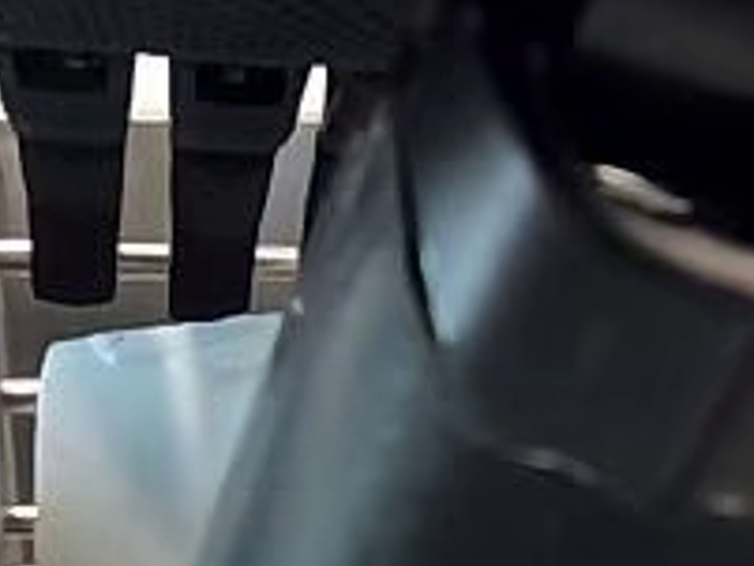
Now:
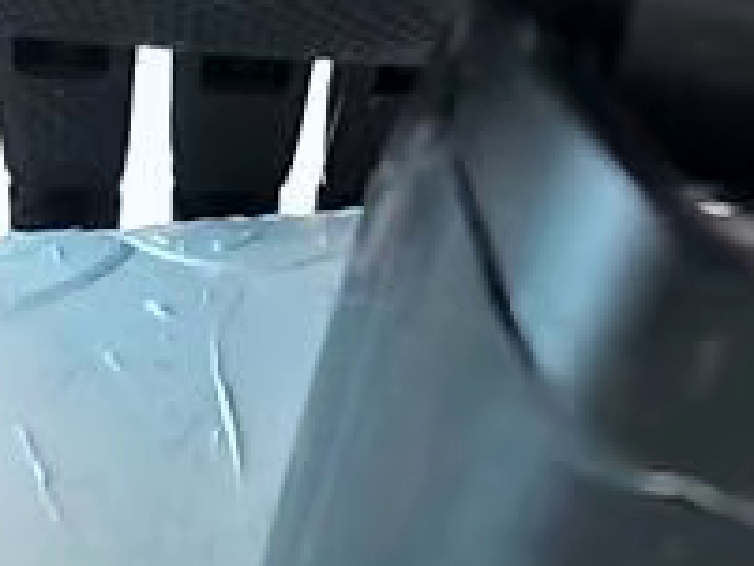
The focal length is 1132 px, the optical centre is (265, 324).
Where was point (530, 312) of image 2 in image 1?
moved
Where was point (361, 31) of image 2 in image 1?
on the gripper
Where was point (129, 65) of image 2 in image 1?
on the gripper
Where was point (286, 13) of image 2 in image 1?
on the gripper
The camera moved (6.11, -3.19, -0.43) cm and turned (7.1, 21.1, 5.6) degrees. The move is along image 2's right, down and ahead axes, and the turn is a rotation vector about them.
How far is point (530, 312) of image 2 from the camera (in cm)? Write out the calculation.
Match in image 1: it moved, so can't triangulate
Depth by eye: about 5.1 cm
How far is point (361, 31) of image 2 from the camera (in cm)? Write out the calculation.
Match in image 1: it moves with the camera, so can't triangulate
Depth by eye: about 7.5 cm
